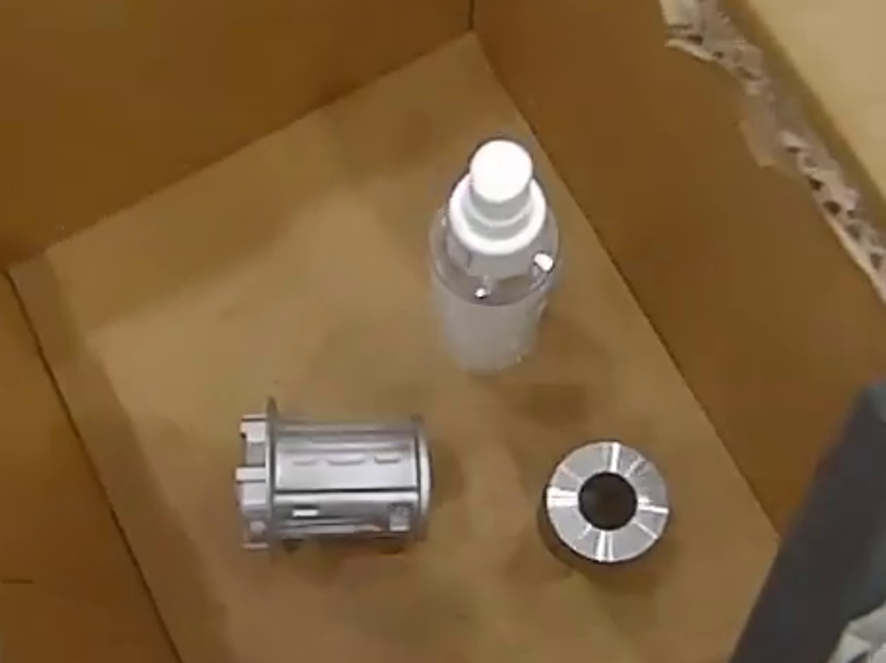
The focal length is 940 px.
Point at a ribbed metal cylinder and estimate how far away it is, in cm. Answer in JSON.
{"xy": [338, 481], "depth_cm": 31.0}
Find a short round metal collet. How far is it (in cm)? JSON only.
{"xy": [605, 501], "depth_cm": 31.3}
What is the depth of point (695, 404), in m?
0.344
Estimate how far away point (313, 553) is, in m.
0.344
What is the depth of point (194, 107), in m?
0.347
